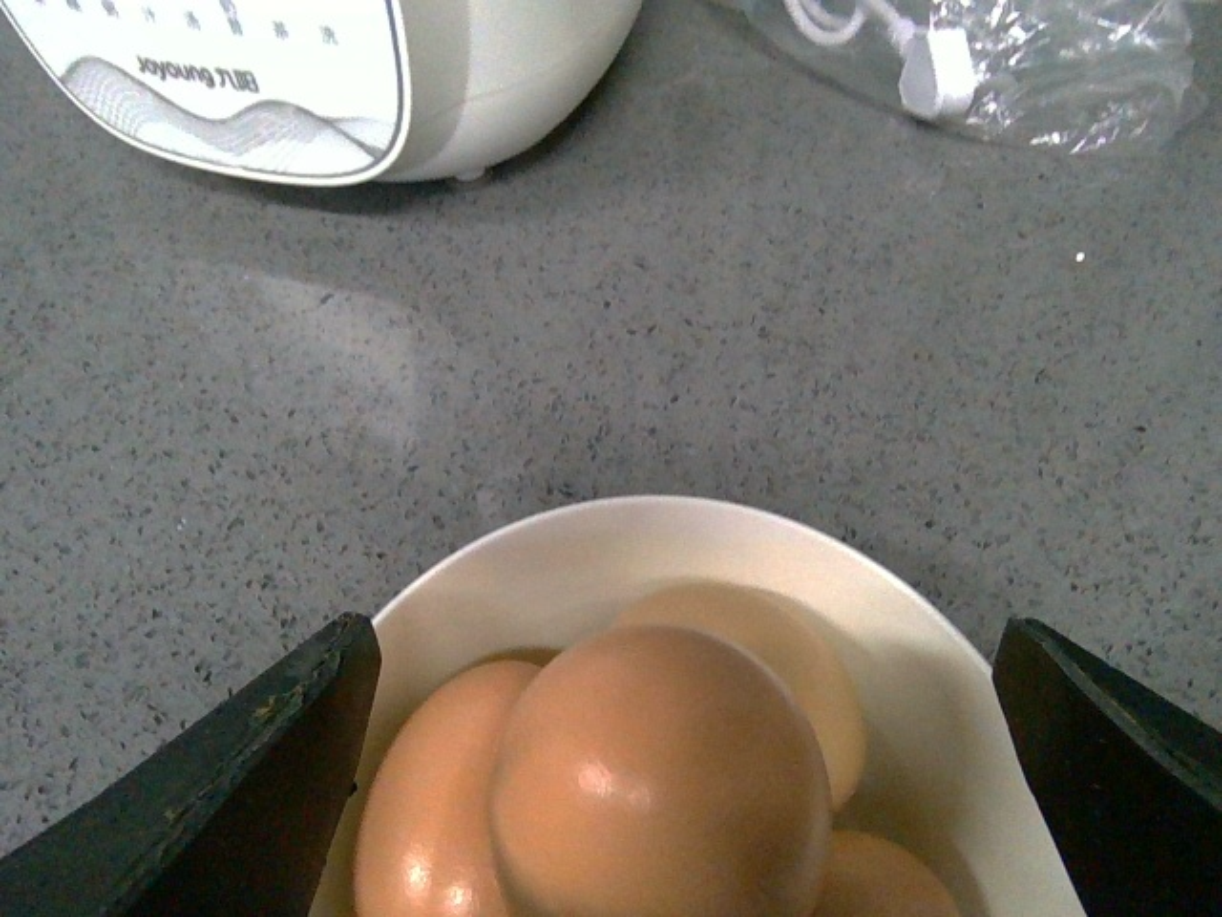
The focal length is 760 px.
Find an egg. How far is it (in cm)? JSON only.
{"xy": [659, 782], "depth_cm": 8.3}
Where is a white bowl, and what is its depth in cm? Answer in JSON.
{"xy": [548, 577], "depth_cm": 14.4}
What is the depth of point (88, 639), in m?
0.184
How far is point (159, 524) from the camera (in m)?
0.203
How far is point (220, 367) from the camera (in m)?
0.239
